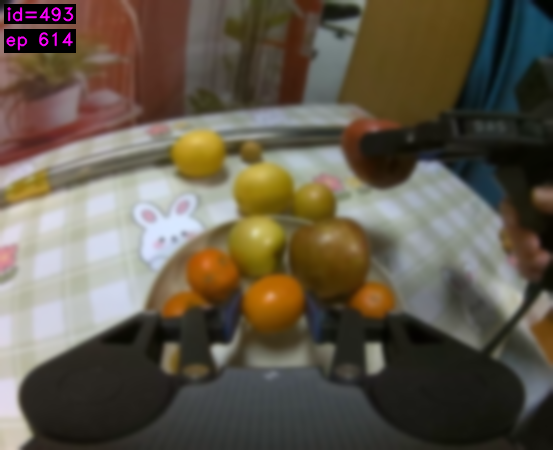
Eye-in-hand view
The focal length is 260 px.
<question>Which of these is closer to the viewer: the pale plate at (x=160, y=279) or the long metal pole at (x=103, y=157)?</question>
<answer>The pale plate.</answer>
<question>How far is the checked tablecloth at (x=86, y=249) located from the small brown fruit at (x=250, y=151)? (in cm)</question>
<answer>22.3 centimetres.</answer>
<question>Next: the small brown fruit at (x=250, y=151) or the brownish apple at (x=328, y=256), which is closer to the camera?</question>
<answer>The brownish apple.</answer>
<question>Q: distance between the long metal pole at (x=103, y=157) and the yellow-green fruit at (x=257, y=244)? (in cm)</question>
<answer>22.8 centimetres.</answer>
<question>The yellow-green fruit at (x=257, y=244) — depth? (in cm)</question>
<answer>18.1 centimetres.</answer>
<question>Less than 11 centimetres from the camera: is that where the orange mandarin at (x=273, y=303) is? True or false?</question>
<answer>False.</answer>
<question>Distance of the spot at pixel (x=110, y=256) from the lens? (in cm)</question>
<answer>19.8 centimetres.</answer>
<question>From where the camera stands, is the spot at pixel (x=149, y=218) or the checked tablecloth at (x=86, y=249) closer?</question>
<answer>The checked tablecloth at (x=86, y=249).</answer>
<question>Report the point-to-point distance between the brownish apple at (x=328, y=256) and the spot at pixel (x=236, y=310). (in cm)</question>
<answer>7.3 centimetres.</answer>
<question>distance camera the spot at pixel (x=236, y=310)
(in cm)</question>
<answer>12.7 centimetres.</answer>
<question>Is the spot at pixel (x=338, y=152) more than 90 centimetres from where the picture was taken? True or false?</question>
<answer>False.</answer>
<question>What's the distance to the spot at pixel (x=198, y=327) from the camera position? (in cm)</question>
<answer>8.7 centimetres.</answer>
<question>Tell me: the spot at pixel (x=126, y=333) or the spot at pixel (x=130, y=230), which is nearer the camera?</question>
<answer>The spot at pixel (x=126, y=333).</answer>
